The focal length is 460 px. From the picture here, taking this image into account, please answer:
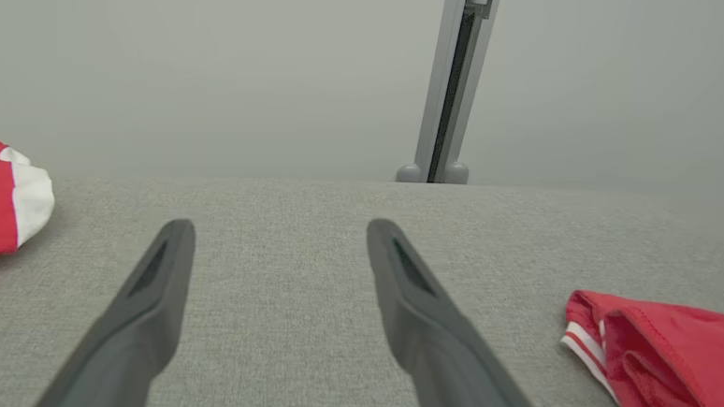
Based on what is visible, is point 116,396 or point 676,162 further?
point 676,162

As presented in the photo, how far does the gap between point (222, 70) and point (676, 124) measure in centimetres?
75.1

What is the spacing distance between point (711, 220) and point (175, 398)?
46.4cm

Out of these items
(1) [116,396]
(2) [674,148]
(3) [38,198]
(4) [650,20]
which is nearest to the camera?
(1) [116,396]

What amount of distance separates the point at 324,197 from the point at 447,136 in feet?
1.478

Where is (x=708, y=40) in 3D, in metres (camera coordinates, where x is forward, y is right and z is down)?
(0.765, 0.530, -0.249)

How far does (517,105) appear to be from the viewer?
30.56 inches

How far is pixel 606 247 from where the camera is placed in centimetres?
36.2

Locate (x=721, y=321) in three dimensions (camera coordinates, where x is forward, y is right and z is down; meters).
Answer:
(0.252, 0.187, 0.062)

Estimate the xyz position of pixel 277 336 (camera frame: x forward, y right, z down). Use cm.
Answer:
(23.6, -4.5, 7.2)

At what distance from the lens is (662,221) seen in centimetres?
42.0

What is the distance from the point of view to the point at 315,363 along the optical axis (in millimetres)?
224

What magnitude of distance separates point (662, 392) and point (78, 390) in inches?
9.00

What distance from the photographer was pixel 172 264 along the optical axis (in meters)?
0.084

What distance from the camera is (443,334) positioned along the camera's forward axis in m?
0.076

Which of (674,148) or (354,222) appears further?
(674,148)

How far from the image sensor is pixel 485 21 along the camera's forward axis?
28.07 inches

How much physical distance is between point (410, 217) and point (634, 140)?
0.628 m

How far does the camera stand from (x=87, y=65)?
627mm

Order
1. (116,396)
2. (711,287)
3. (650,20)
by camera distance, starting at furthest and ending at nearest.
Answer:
1. (650,20)
2. (711,287)
3. (116,396)

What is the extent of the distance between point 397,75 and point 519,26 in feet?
0.631

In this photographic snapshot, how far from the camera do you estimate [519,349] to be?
0.251m

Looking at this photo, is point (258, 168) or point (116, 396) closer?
point (116, 396)
